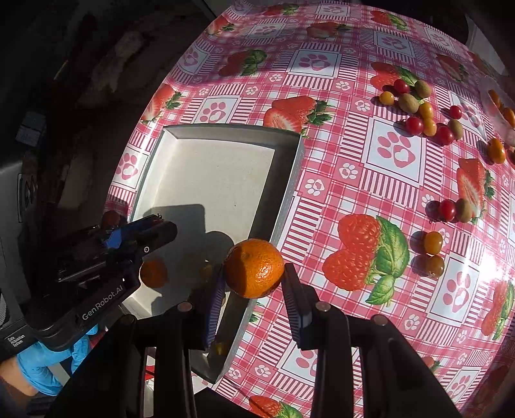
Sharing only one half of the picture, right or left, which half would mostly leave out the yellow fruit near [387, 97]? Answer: left
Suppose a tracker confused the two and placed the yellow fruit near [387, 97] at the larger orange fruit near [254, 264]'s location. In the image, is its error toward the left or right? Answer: left
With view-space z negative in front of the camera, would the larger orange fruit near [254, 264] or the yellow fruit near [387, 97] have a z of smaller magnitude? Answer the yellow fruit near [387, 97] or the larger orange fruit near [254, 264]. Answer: the larger orange fruit
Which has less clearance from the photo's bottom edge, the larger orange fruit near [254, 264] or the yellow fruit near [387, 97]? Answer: the larger orange fruit
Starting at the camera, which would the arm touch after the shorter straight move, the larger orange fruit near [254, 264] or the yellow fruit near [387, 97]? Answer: the larger orange fruit
